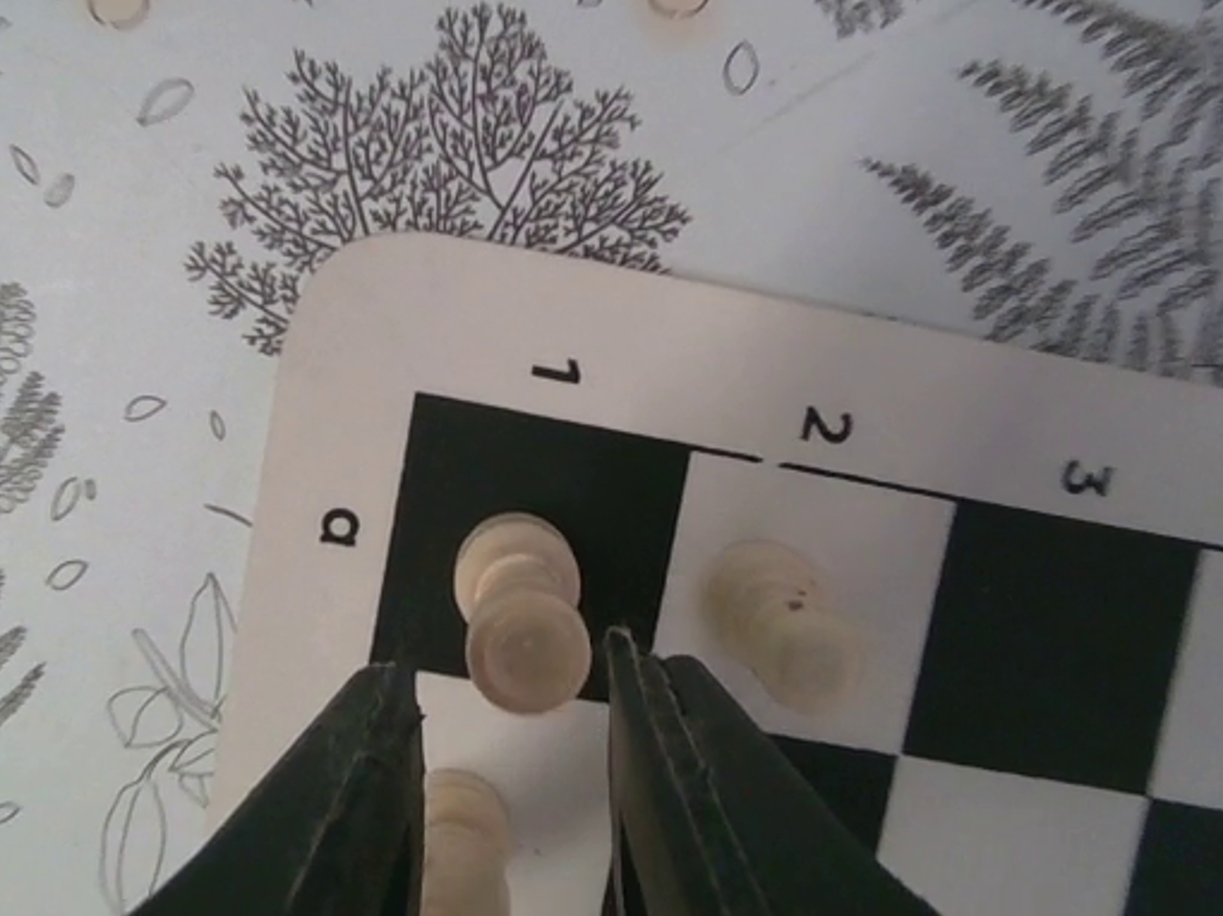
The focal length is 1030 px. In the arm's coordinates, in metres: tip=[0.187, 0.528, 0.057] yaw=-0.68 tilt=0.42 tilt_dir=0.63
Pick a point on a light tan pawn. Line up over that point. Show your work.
Light tan pawn: at (466, 830)
Where the gripper would land: (527, 675)
Error right in the picture ≈ -0.007 m
Error up in the picture ≈ -0.028 m
Picture right, in the arm's axes = (cos(yaw), sin(yaw)) = (cos(-0.68), sin(-0.68)) = (0.778, -0.629)
Picture up, in the arm's axes = (-sin(yaw), cos(yaw)) = (0.629, 0.778)
Move = error right × picture right + error up × picture up = -0.007 × (0.778, -0.629) + (-0.028) × (0.629, 0.778) = (-0.023, -0.017) m
Goal = tip + move = (0.187, 0.528) + (-0.023, -0.017) = (0.164, 0.511) m
Distance to move = √((-0.023)² + (-0.017)²) = 0.029 m
Lined up to begin with (within 0.02 m)? 0.029 ≥ 0.02, so no
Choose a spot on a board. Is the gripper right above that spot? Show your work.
Board: at (1181, 583)
Where the gripper would land: (527, 675)
Error right in the picture ≈ 0.094 m
Error up in the picture ≈ 0.000 m
Picture right, in the arm's axes = (cos(yaw), sin(yaw)) = (cos(-0.68), sin(-0.68)) = (0.778, -0.629)
Picture up, in the arm's axes = (-sin(yaw), cos(yaw)) = (0.629, 0.778)
Move = error right × picture right + error up × picture up = 0.094 × (0.778, -0.629) + 0.000 × (0.629, 0.778) = (0.073, -0.059) m
Goal = tip + move = (0.187, 0.528) + (0.073, -0.059) = (0.260, 0.469) m
Distance to move = √(0.073² + (-0.059)²) = 0.094 m
Lined up (within 0.02 m)? 0.094 ≥ 0.02, so no
